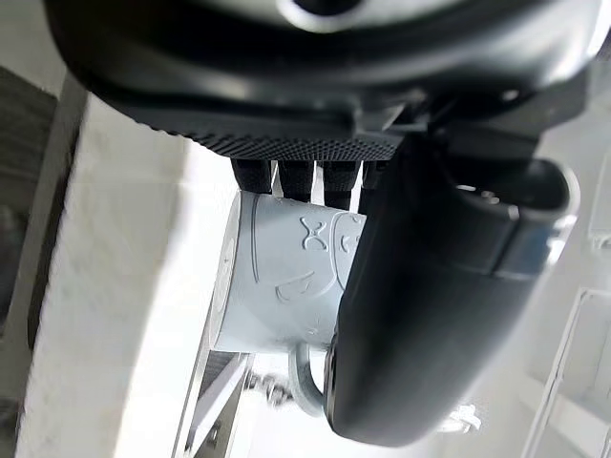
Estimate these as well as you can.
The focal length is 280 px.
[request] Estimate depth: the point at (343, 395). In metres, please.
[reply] Approximately 0.075 metres
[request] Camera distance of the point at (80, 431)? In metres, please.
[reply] Approximately 0.156 metres
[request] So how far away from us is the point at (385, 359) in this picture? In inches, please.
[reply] Approximately 2.4 inches
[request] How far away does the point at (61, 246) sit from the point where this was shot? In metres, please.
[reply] Approximately 0.154 metres
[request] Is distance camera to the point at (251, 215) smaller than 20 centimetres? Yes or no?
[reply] Yes
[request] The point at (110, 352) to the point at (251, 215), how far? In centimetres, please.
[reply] Approximately 12.0 centimetres
